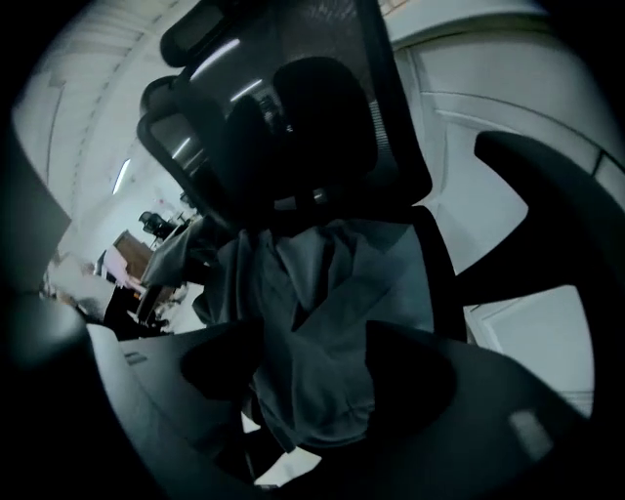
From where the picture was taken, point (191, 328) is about 136 centimetres away.
